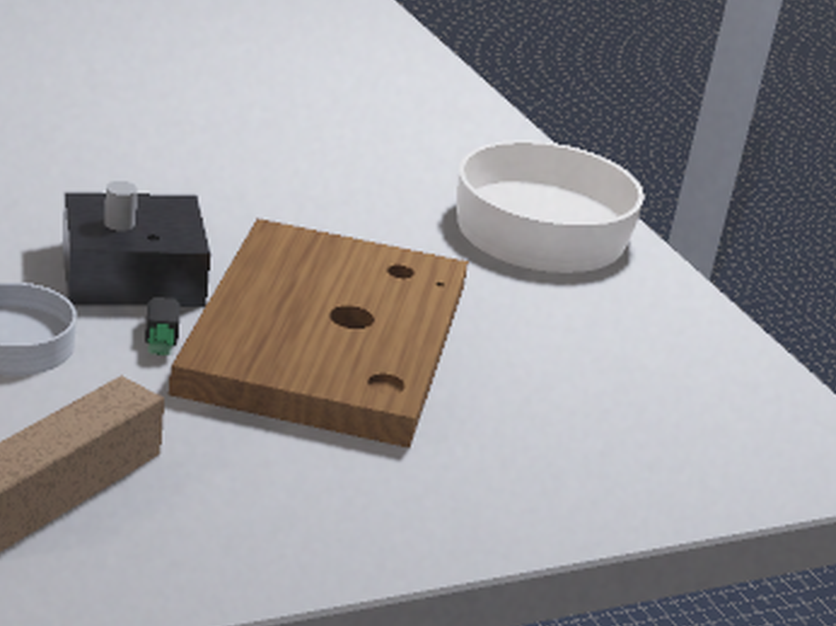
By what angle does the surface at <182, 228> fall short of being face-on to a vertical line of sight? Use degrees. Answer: 0°
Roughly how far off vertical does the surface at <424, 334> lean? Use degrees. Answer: 90°
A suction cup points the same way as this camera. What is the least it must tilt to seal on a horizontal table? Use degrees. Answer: 61°
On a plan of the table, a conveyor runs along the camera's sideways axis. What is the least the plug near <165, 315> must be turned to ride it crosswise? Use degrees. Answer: 9°
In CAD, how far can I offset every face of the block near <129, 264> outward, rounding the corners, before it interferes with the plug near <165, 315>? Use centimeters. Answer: 1.2 centimeters
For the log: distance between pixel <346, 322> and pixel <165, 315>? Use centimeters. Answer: 9.3 centimeters
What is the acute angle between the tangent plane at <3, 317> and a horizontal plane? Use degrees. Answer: 2°
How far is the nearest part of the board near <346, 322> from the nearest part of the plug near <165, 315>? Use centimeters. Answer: 0.7 centimeters
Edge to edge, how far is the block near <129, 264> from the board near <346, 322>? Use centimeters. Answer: 0.6 centimeters
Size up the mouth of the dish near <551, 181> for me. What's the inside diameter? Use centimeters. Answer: 9.9 centimeters
